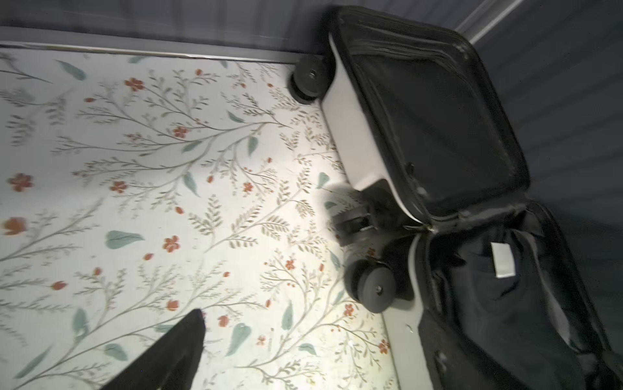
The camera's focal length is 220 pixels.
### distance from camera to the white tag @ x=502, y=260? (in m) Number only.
0.331

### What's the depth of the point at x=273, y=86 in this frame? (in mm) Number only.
361

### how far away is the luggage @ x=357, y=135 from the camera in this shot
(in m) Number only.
0.310

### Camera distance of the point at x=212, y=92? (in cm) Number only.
31.4

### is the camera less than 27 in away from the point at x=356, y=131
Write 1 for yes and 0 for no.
1

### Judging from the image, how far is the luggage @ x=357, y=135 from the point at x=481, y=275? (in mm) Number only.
262

